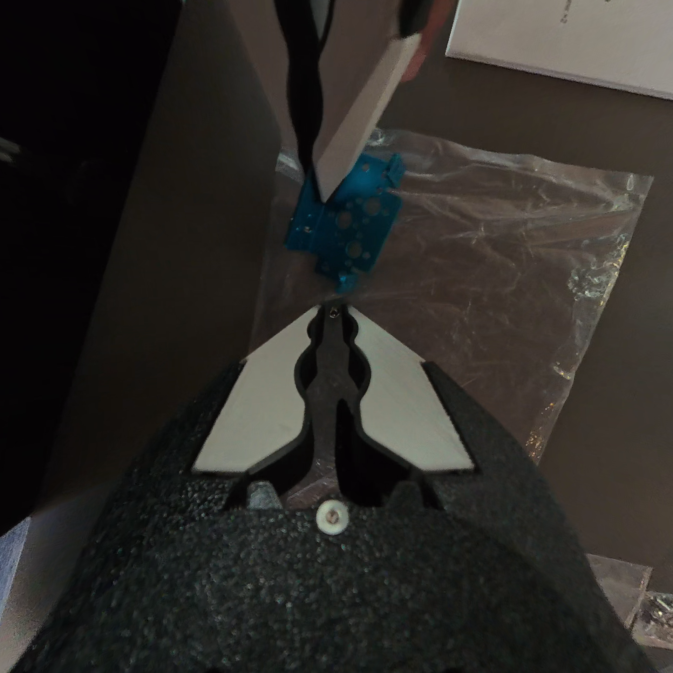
(1) From where this photo was taken, how far away is the spot at pixel (260, 197), in mm?
Solution: About 150 millimetres.
(2) distance from camera to the spot at pixel (172, 225), in mm?
Solution: About 157 millimetres.
(3) How far away does the spot at pixel (389, 134) sit from the point where this was shot, in mm?
Solution: About 139 millimetres.
(4) From where this photo was taken, how far away is the spot at pixel (449, 86), in mm?
Solution: About 133 millimetres.
(5) Which has the larger depth value, the spot at pixel (640, 139) or the spot at pixel (261, 401)?
Solution: The spot at pixel (640, 139).
(6) In this picture, how far from the camera is the spot at pixel (82, 237), in mm?
Solution: About 147 millimetres.
(7) The spot at pixel (449, 86) and the spot at pixel (82, 237): distance, in mm?
Solution: About 198 millimetres.
